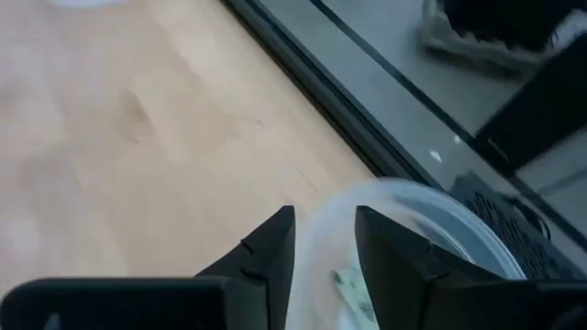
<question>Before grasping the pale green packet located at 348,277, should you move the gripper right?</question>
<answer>Yes</answer>
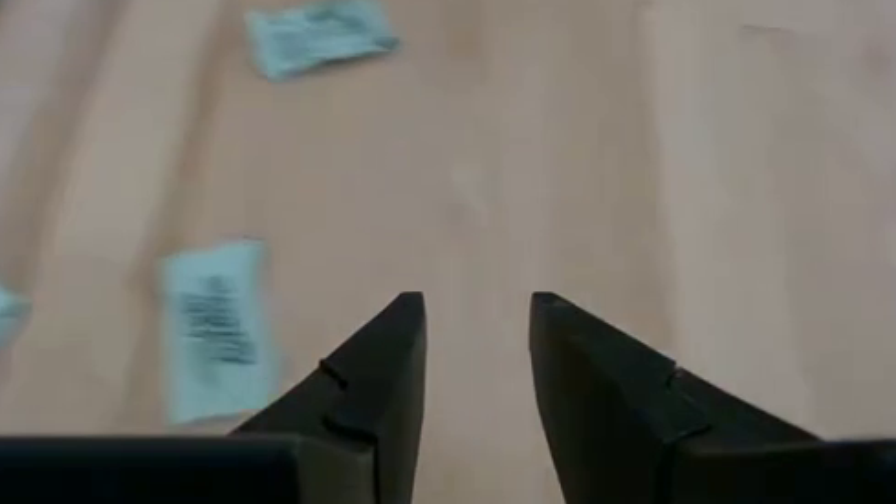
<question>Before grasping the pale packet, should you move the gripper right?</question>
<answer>No</answer>
